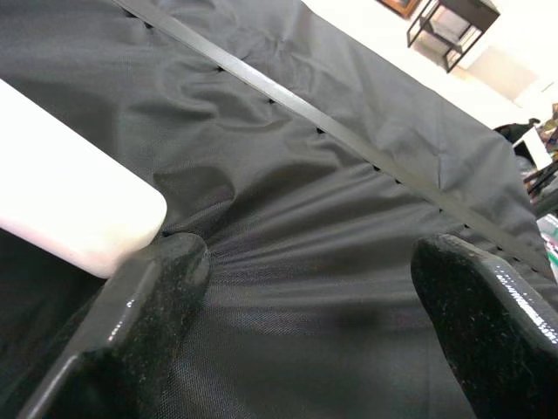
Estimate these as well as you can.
Prompt: Nearer to camera: the surface at [213, 188], or the surface at [325, 141]?
Response: the surface at [213, 188]

Prompt: Which is nearer to the camera, would you say: the surface at [224, 254] or the surface at [487, 291]?
Response: the surface at [487, 291]

Prompt: Work out how far the surface at [396, 116] is from the camera's viewpoint. In mm, please.
Response: 312 millimetres

Prompt: Is the surface at [542, 268] less than 400 millimetres out from the lens? Yes or no?
Response: yes

Prompt: How far off is the surface at [204, 320] from the surface at [224, 254]? In mm, please.
Response: 27 millimetres

Prompt: Give me the range from the camera to the surface at [204, 320]. In mm, please.
Response: 105 millimetres

